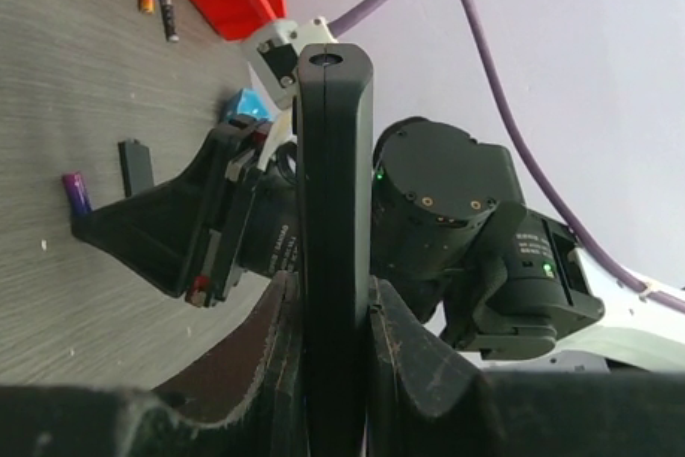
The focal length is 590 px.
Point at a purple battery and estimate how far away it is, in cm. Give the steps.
Location: (75, 188)
Edges: (70, 174), (83, 213)
Size in pixels = √((83 - 70)² + (213 - 174)²) = 41 px
Actual size ≈ 2.5 cm
Depth = focal length × actual size / size in pixels = 590 × 2.5 / 41 = 36.0 cm
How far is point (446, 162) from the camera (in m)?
0.261
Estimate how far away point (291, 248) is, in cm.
31.0
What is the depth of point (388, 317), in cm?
10.8
